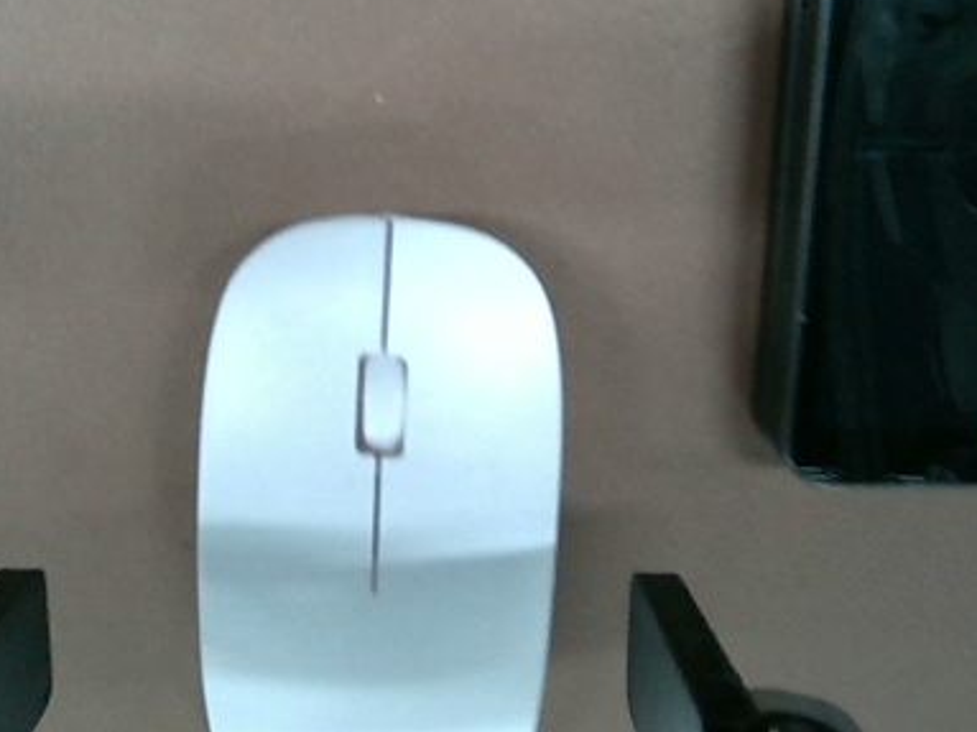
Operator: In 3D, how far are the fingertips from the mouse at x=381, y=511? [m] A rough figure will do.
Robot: 0.03
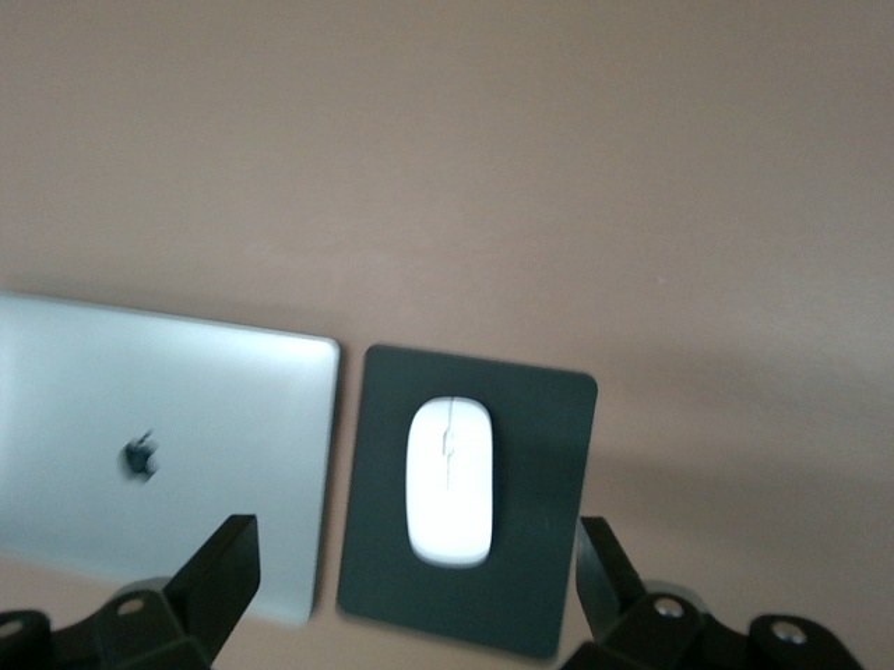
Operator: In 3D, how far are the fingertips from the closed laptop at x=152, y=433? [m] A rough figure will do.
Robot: 0.32
